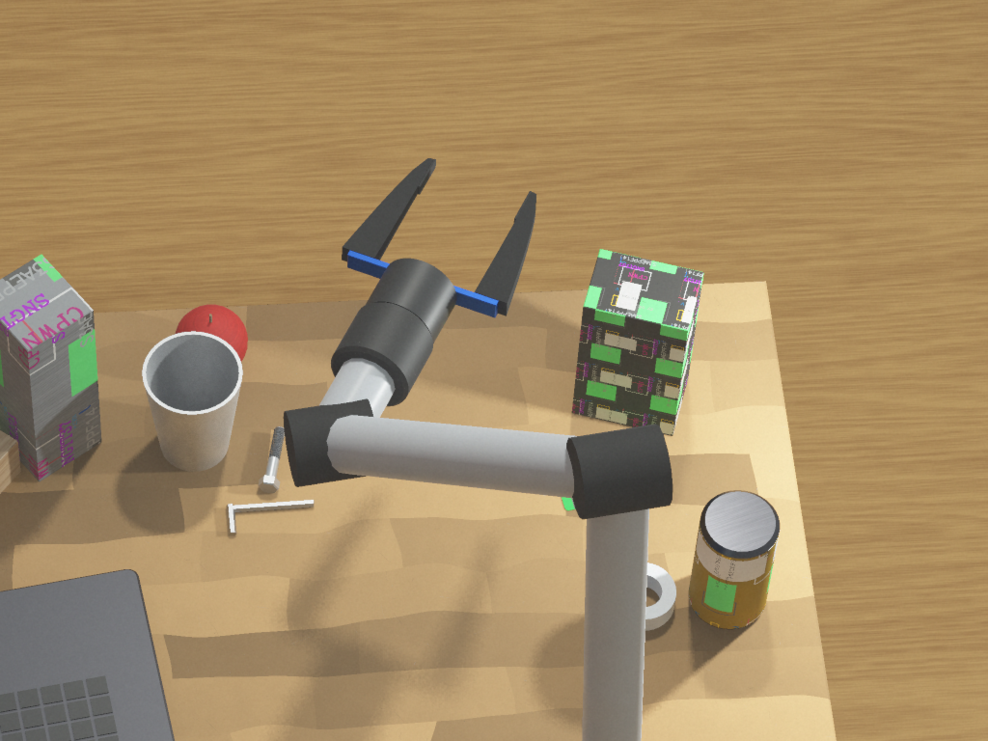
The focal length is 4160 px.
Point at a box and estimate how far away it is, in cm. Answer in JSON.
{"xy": [636, 341], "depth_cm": 349.7}
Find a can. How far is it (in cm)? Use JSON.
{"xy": [733, 559], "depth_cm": 339.7}
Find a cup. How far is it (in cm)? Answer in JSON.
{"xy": [193, 397], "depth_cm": 357.0}
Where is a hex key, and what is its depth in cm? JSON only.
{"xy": [260, 507], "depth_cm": 353.4}
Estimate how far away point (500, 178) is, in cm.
491.5
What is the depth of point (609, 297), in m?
3.481
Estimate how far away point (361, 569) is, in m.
3.511
